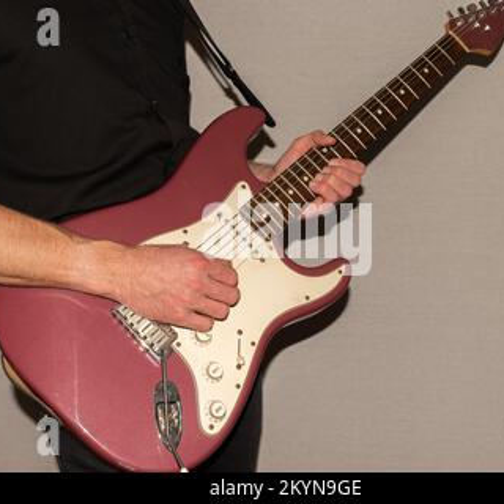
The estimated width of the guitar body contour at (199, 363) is 0.30 m.
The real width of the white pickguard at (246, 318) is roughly 0.24 m.
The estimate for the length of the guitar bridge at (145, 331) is 0.08 m.
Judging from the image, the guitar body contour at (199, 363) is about 0.46 m long.
